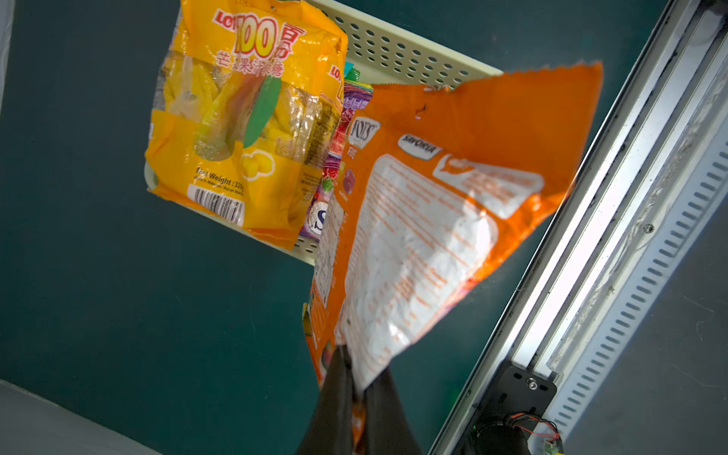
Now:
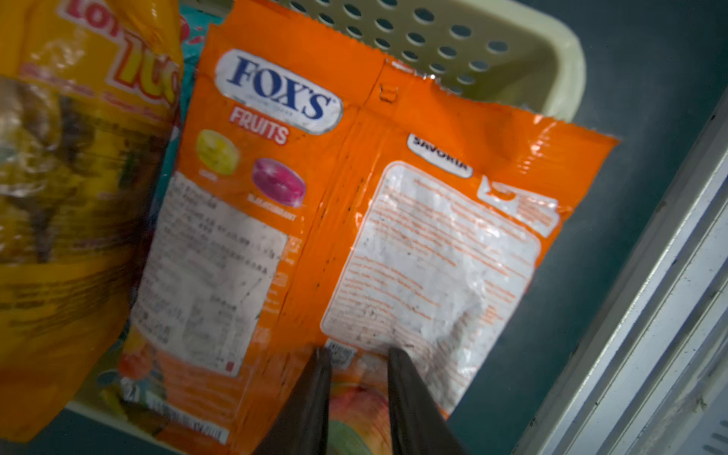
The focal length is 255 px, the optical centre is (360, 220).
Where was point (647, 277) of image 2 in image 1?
[574, 210]
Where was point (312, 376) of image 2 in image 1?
on the gripper
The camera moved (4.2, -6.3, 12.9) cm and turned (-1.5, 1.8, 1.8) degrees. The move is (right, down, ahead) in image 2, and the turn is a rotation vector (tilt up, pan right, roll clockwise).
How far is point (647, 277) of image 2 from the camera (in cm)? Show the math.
Same point in image 1: (574, 210)
Lens distortion: small
Corrected for the turn = (574, 210) rotated by (1.5, -1.8, -1.8) degrees = (561, 197)
Parallax in x = 561 - 647 = -86 px
Pixels from centre = 561 - 360 = 201 px
Depth = (focal length × move right - pixels from centre × move ahead) / parallax = (255 × 4.2 - 201 × 12.9) / (-86) = (1071 - 2592.9) / (-86) = -1521.9 / (-86) = 17.7 cm
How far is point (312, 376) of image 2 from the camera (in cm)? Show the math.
Same point in image 1: it moves with the camera, so can't triangulate
Depth ≈ 7.8 cm
